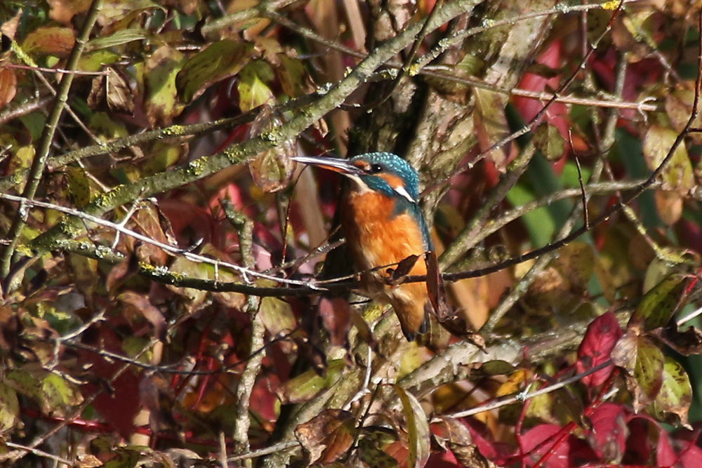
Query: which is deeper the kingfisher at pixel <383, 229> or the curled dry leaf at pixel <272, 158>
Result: kingfisher
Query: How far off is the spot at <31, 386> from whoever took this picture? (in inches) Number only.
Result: 28
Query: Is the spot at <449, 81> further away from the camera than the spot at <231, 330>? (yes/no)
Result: No
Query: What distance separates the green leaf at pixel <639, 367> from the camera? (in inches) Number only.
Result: 29
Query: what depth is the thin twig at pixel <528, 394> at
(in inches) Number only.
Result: 33
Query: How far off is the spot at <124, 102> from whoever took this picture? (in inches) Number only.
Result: 30
